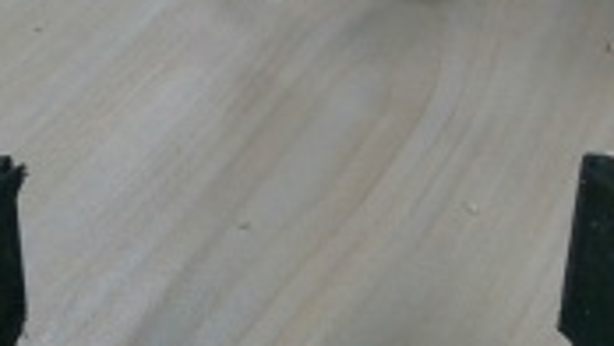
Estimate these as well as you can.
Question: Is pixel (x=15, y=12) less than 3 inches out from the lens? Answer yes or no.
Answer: No.

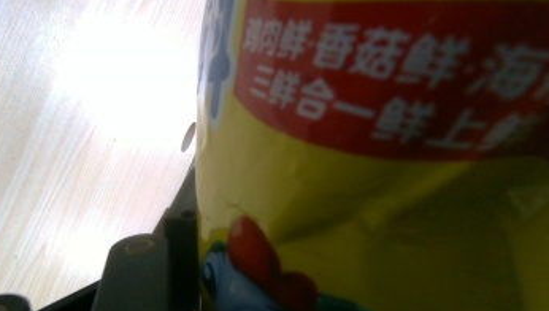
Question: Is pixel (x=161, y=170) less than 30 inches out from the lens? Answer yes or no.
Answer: Yes.

